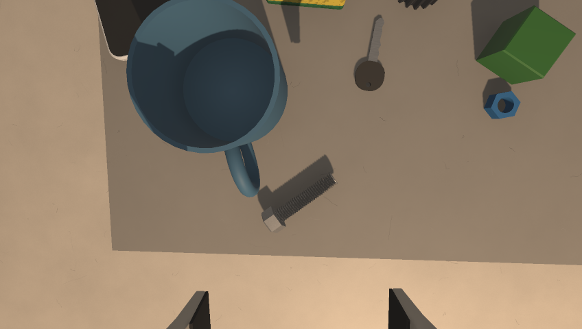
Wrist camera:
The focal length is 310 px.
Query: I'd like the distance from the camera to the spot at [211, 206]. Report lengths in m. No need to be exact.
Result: 0.27 m
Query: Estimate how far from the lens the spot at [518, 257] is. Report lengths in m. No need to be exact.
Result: 0.26 m
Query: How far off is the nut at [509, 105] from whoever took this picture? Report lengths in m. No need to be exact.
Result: 0.24 m
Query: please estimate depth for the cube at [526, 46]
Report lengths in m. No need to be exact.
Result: 0.21 m
